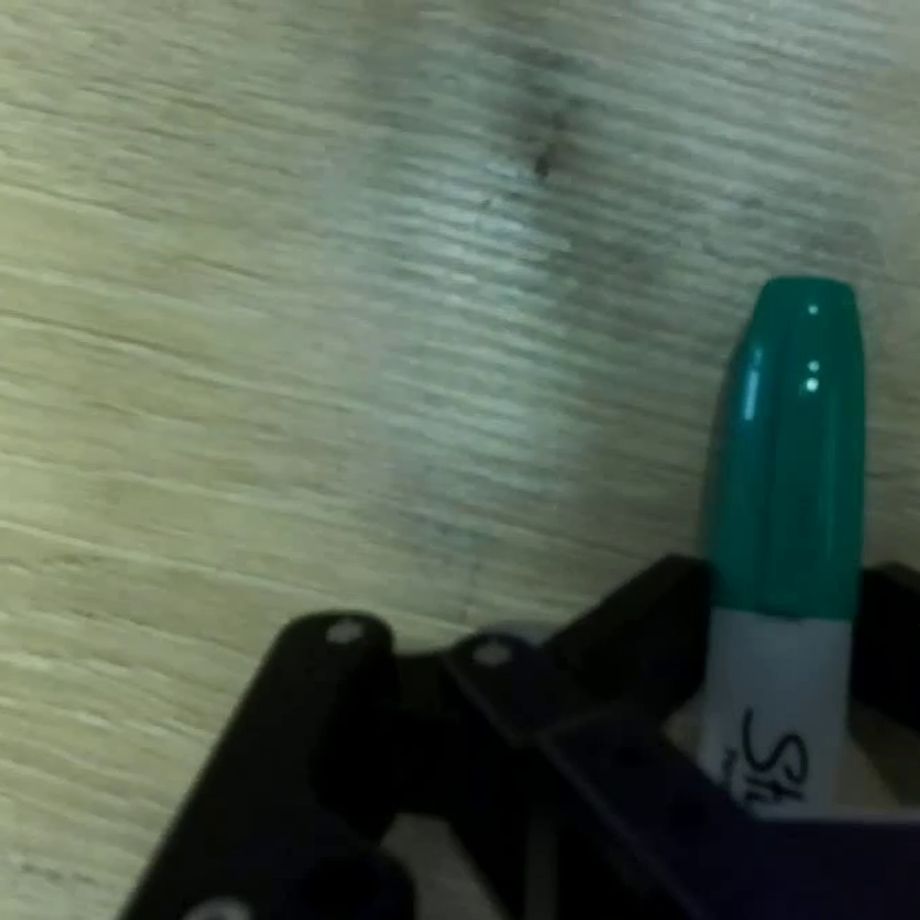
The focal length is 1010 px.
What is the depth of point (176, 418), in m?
0.169
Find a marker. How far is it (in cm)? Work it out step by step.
Location: (791, 416)
Edges: (703, 542), (861, 548)
Size in the image = sqrt((861 - 703)^2 + (548 - 542)^2) = 158 px
True size ≈ 2.3 cm
Depth = focal length * true size / size in the image = 1010 * 2.3 / 158 = 14.7 cm
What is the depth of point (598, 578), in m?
0.166
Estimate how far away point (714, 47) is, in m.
0.173
